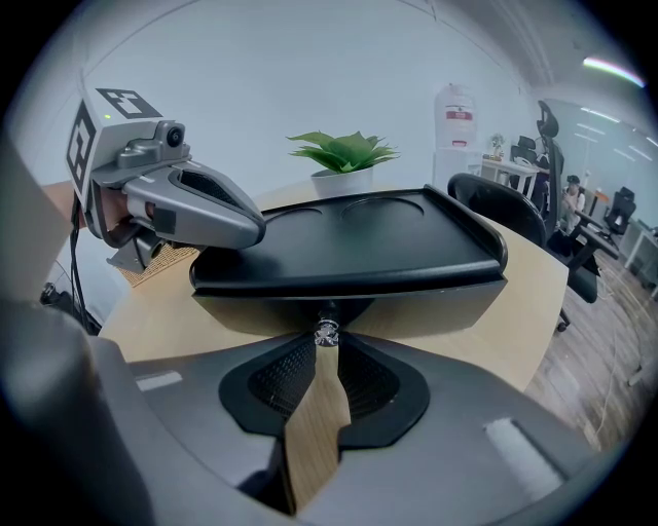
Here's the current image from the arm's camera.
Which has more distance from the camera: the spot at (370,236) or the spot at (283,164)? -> The spot at (283,164).
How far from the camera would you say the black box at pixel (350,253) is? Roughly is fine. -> 4 inches.
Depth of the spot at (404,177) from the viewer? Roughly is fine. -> 40 inches.
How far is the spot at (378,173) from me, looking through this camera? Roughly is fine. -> 37 inches.
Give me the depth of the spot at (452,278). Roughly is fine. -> 3 inches.
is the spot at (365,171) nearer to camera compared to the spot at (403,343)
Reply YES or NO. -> NO.
